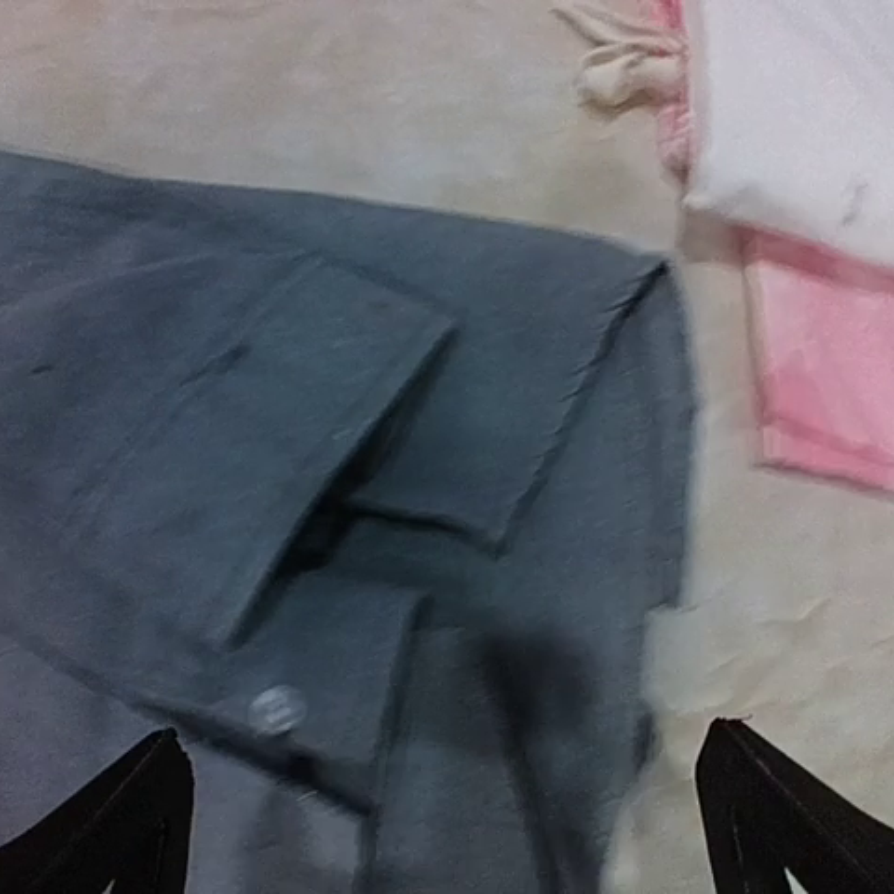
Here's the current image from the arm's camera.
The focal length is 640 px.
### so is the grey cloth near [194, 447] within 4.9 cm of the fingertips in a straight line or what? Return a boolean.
False

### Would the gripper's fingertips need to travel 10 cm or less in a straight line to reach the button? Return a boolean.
True

